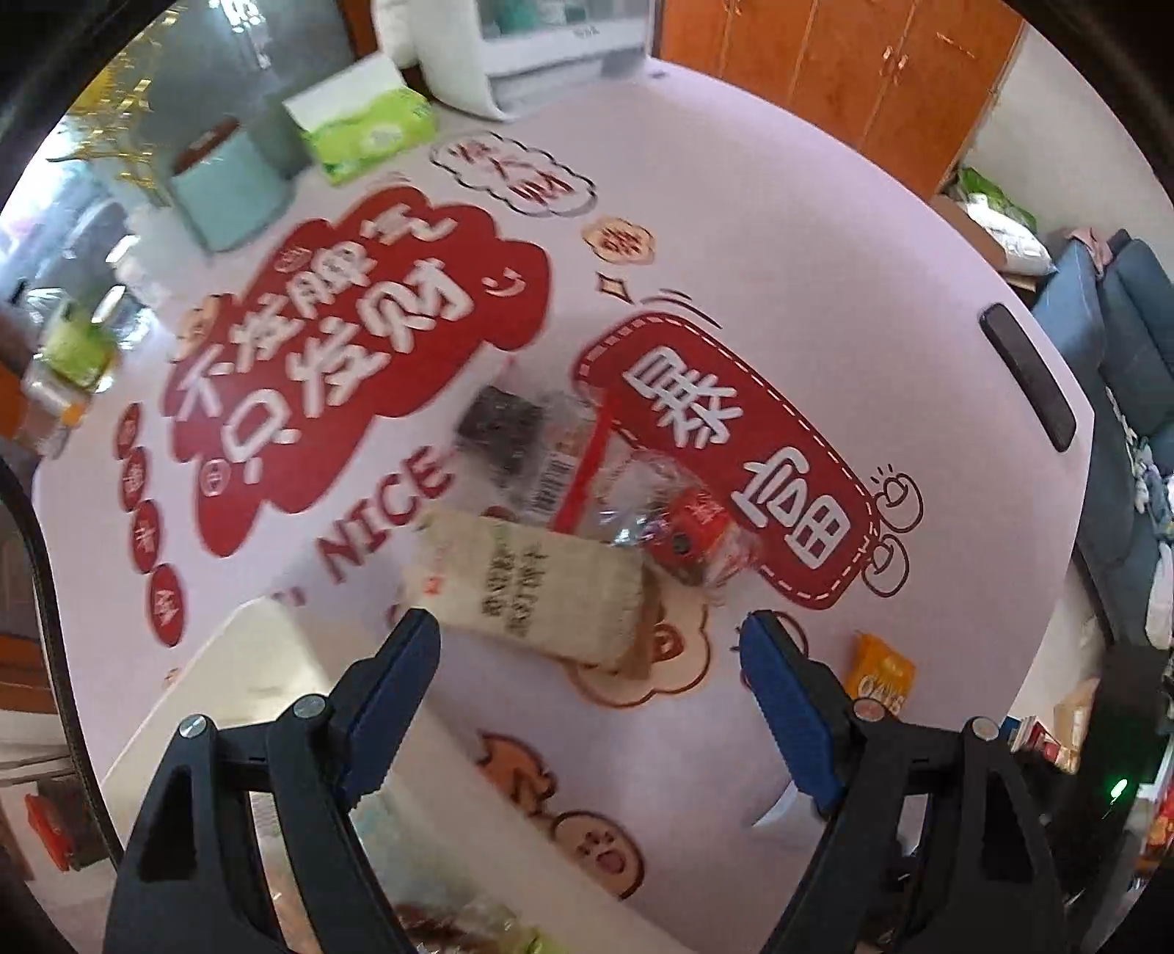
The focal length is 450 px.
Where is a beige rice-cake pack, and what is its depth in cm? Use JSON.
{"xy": [535, 580], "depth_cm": 21.3}
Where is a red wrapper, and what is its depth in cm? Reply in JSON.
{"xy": [659, 515], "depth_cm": 20.7}
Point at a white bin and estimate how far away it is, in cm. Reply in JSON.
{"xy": [243, 683], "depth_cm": 16.6}
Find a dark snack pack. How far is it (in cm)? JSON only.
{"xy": [505, 426], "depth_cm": 23.6}
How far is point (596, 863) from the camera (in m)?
0.18
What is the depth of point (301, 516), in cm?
23.7
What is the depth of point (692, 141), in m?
0.35
